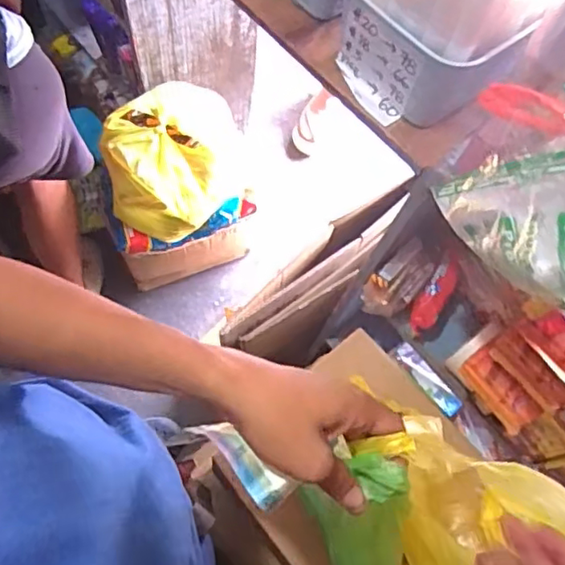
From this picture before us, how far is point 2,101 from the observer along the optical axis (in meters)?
0.629

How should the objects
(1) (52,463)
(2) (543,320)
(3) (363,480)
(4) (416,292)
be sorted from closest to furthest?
1. (1) (52,463)
2. (3) (363,480)
3. (2) (543,320)
4. (4) (416,292)

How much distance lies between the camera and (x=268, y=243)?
68.27 inches

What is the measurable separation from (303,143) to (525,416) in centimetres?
107.3

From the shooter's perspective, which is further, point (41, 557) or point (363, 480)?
point (363, 480)

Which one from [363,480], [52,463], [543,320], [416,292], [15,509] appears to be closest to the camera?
[15,509]

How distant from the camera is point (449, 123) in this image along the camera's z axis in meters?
0.643

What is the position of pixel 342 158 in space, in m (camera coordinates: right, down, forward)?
(0.159, -0.348, 1.681)

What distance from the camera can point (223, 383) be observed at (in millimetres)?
386

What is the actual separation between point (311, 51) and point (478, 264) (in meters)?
0.362

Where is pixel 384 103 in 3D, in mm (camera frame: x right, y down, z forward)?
(106, -192, 645)

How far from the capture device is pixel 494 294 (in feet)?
2.730

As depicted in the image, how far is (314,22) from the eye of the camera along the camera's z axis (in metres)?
0.686

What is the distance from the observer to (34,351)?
1.333 feet

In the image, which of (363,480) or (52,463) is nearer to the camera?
(52,463)

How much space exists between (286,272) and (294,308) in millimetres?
82

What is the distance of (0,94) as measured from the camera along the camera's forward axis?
0.627 meters

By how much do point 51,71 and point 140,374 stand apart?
520 mm

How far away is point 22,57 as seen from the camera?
0.683 meters

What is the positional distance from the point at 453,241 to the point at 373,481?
479mm

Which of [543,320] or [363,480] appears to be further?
[543,320]

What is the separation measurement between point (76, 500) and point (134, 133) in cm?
91.2

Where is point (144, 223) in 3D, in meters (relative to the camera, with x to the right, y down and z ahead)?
(-0.286, -0.124, 1.214)
